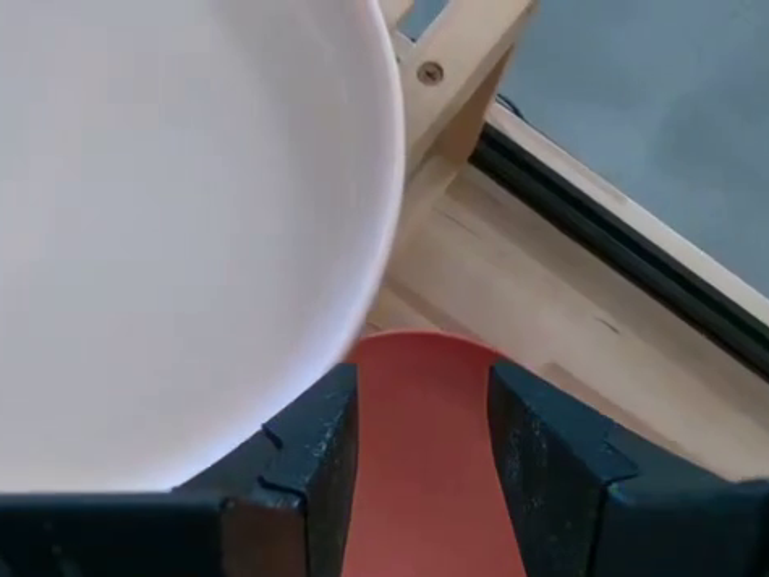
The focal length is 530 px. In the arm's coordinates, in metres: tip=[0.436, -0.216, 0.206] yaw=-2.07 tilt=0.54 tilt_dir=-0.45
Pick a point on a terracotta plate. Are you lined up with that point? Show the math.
Terracotta plate: at (418, 425)
Going straight down, the gripper lands at: (405, 386)
Offset right in the image ≈ 0.007 m
Offset up in the image ≈ -0.022 m
Image right, in the arm's axes = (cos(yaw), sin(yaw)) = (cos(-2.07), sin(-2.07)) = (-0.479, -0.878)
Image up, in the arm's axes = (-sin(yaw), cos(yaw)) = (0.878, -0.479)
Move = offset right × image right + offset up × image up = 0.007 × (-0.479, -0.878) + (-0.022) × (0.878, -0.479) = (-0.023, 0.004) m
New position = tip + move = (0.436, -0.216) + (-0.023, 0.004) = (0.413, -0.212) m
Length of the move = √((-0.023)² + 0.004²) = 0.023 m
Lined up (within 0.02 m)? 0.023 ≥ 0.02, so no
